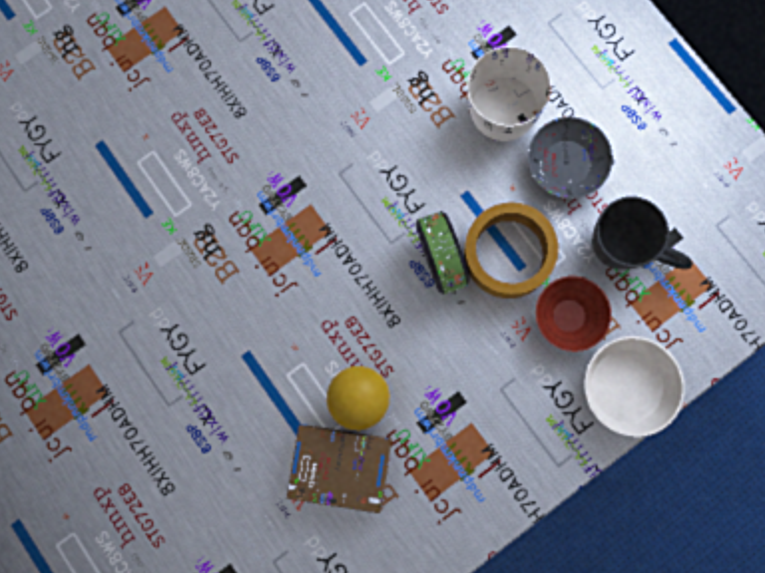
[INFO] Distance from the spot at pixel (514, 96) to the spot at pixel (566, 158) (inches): 3.7
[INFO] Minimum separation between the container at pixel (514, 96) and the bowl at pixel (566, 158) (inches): 0.3
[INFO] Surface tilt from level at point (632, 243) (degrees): 1
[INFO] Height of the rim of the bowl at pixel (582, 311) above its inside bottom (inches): 1.3
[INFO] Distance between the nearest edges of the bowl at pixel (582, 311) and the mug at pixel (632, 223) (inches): 1.0
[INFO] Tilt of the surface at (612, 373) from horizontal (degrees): 0
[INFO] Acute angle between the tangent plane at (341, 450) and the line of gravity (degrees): 90
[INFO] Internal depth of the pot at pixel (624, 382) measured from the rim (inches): 1.4
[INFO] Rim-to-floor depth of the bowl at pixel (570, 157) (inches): 1.0
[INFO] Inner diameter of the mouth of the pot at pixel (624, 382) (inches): 3.8
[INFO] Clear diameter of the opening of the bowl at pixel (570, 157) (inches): 3.5
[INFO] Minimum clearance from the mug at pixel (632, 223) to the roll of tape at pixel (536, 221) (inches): 1.5
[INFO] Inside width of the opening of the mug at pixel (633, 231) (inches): 2.7
